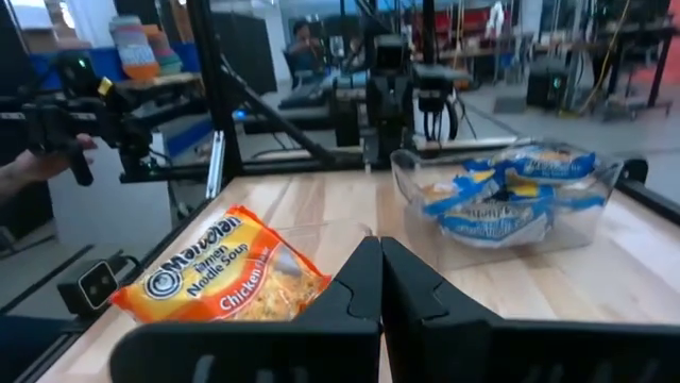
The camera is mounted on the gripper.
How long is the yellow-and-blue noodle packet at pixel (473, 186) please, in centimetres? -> I'd say 9.9 centimetres.
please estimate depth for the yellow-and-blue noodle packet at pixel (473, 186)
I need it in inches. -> Close to 17.0 inches.
